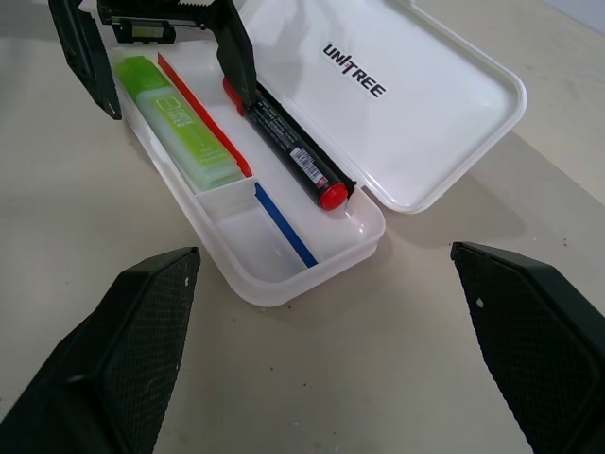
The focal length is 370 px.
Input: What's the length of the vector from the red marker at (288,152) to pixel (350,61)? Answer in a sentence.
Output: The red marker at (288,152) and pixel (350,61) are 6.7 centimetres apart.
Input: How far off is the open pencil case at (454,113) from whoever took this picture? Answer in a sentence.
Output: Measured from the camera, the open pencil case at (454,113) is 18.5 centimetres away.
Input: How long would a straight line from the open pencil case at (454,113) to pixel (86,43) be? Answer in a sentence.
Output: The Euclidean distance from the open pencil case at (454,113) to pixel (86,43) measures 18.0 centimetres.
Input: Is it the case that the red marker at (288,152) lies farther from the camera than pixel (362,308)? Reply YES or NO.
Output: YES.
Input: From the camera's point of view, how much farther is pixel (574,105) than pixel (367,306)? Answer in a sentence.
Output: The extra depth of pixel (574,105) over pixel (367,306) is 17.1 centimetres.
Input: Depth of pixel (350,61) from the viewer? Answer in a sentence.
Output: The camera sees pixel (350,61) at a depth of 22.0 centimetres.
